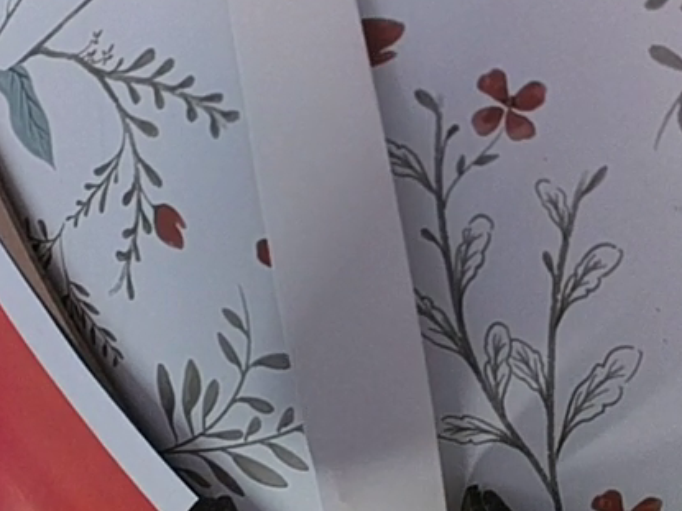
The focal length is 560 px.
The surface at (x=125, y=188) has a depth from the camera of 120 mm.
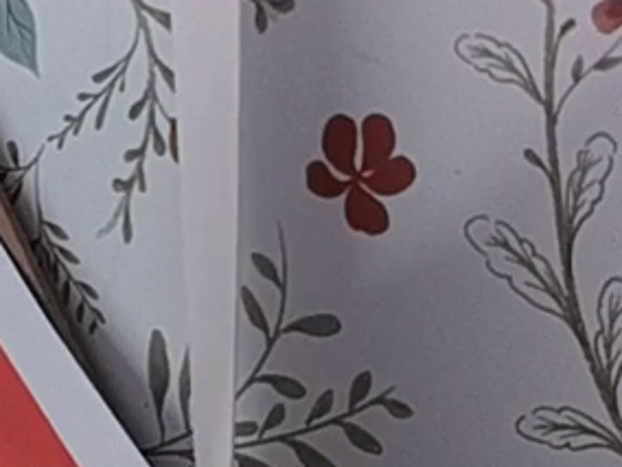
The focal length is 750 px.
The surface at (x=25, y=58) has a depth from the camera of 141 mm.
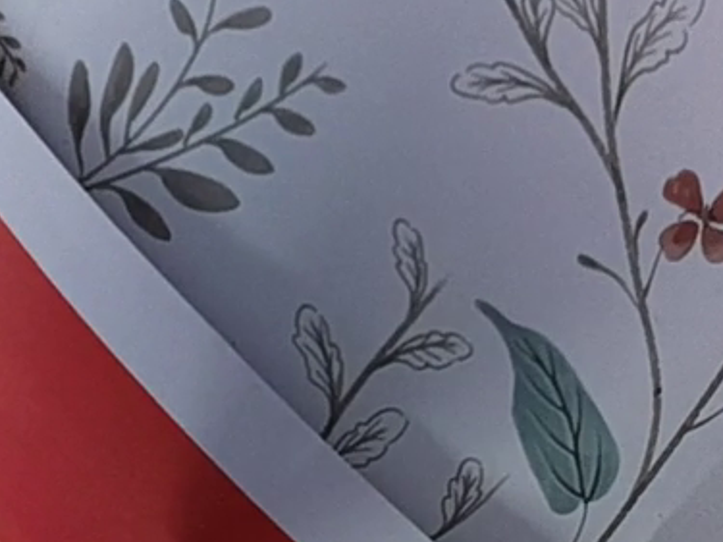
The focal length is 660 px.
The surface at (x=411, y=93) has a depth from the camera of 91 mm.
